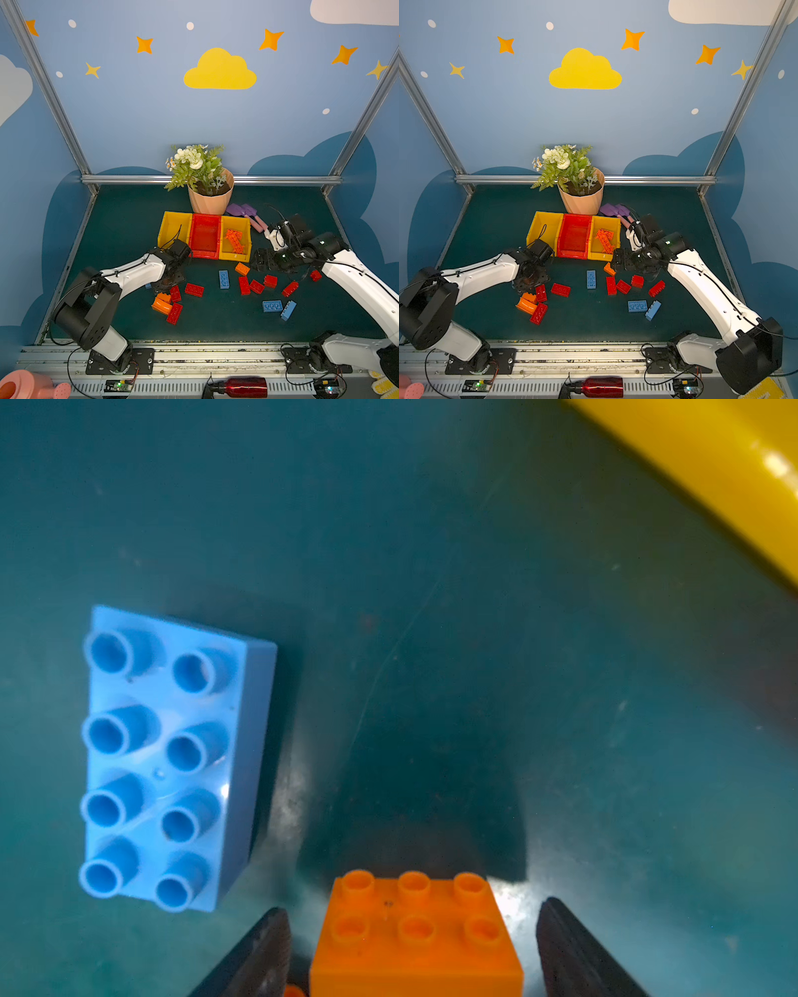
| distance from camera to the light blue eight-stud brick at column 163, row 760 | 0.08 metres |
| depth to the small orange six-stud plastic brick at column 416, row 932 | 0.08 metres |
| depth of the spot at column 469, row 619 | 0.09 metres |
